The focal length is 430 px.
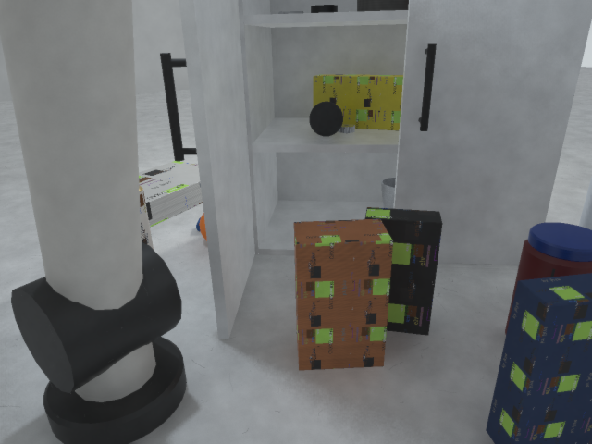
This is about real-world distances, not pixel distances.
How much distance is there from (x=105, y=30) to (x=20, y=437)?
402 millimetres

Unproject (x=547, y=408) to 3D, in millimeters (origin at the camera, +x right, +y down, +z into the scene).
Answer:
(214, 159, 363)

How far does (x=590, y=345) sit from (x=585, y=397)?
0.058 m

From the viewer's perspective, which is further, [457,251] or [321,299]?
[457,251]

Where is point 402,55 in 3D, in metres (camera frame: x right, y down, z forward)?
(0.213, -0.330, 0.846)

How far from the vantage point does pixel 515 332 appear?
36.1 cm

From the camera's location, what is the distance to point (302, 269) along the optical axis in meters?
0.448

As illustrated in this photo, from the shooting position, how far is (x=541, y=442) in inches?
14.96

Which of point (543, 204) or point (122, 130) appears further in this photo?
point (543, 204)

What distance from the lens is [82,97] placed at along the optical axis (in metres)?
0.282

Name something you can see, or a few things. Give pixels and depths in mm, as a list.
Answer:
- box [341,292]: 461 mm
- ball [326,118]: 701 mm

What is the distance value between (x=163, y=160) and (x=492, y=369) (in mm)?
1184

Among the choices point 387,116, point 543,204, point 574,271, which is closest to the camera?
point 574,271

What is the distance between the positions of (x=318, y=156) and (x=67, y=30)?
71.3 cm

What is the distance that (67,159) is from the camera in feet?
0.983

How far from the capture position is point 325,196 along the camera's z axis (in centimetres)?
98.1

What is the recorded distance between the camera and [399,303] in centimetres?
54.6

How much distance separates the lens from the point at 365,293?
463 mm
